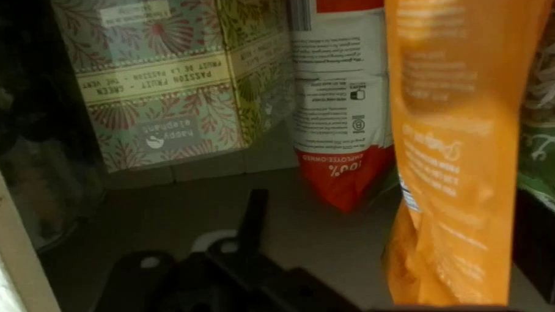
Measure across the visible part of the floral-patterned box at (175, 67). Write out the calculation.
Real size: about 12.4 cm
Edges: (77, 82), (289, 50)
Size in pixels = sqrt((289 - 77)^2 + (82 - 50)^2) = 214 px
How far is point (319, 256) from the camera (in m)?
0.35
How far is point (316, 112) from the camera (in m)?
0.32
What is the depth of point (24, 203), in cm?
20.6
